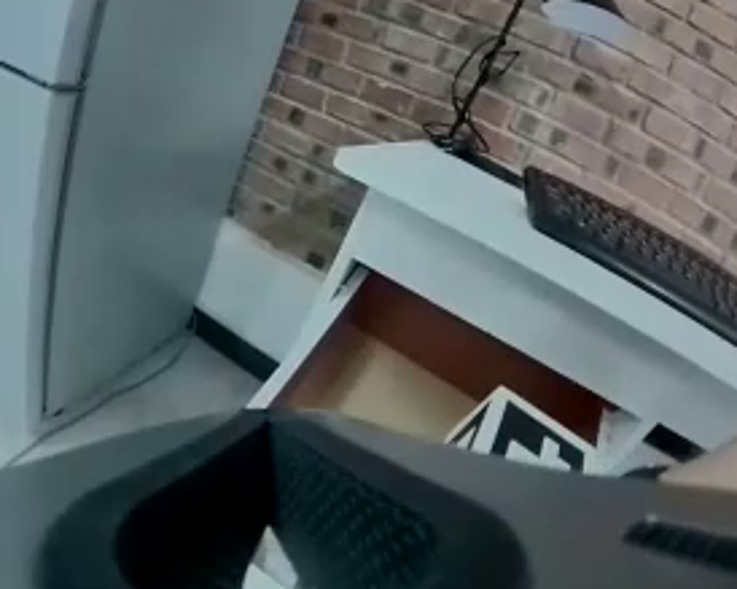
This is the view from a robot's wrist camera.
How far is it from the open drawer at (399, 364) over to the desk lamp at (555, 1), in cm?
About 60 cm, straight-line.
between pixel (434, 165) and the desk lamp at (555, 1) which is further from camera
It's the desk lamp at (555, 1).
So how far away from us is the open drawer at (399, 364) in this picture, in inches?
Around 20 in.
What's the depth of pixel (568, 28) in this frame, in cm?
It's roughly 63 cm from the lens.
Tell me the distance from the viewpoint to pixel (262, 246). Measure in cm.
It's roughly 97 cm from the lens.
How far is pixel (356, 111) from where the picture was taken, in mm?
The depth is 824 mm.
